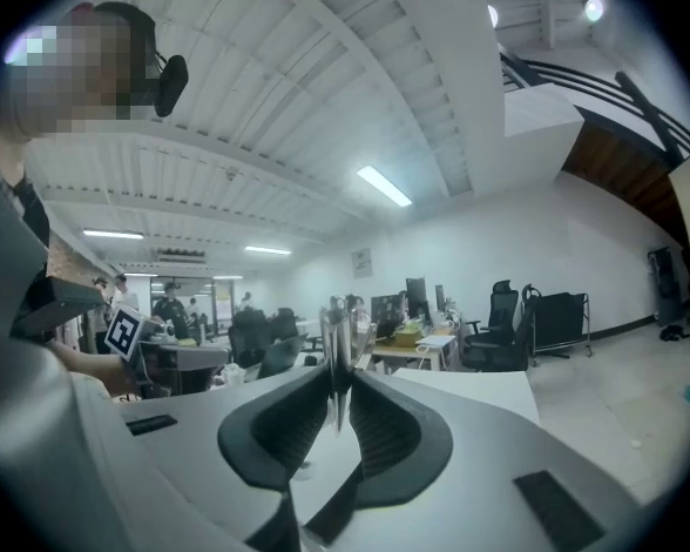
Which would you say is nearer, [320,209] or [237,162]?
[237,162]

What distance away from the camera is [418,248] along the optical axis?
11.653 ft

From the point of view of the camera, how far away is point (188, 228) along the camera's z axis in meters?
3.344

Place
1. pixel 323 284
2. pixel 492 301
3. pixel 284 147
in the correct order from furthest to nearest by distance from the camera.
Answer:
pixel 323 284
pixel 492 301
pixel 284 147

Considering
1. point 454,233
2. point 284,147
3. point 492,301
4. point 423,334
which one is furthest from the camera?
point 454,233

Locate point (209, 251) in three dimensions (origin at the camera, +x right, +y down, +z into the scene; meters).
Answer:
(-4.301, -0.787, 4.820)

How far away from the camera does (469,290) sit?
2.915m

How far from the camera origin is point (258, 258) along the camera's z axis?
16.990 feet

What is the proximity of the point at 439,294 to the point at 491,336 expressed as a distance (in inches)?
41.57

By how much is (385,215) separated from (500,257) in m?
2.570

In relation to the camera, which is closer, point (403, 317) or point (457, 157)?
point (403, 317)

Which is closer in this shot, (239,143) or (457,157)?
(239,143)

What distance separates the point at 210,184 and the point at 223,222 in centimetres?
99.5

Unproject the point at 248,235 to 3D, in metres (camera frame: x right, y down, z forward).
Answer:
(-2.643, -1.120, 4.455)

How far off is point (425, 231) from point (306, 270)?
348.0 centimetres

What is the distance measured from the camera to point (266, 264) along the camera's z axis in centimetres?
522.3

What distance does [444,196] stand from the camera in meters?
3.277

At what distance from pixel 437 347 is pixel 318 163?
108.65 inches

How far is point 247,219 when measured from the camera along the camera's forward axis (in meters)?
3.542

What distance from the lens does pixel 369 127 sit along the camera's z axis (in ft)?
6.023

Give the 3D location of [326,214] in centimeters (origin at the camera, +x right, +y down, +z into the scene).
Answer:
(-42.1, -144.0, 402.2)

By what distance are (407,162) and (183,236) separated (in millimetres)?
5378

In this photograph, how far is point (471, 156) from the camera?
6.651 feet
